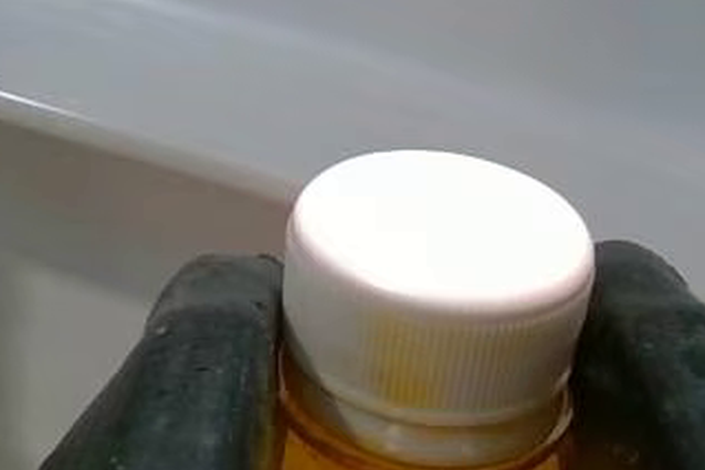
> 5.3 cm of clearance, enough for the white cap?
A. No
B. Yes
B
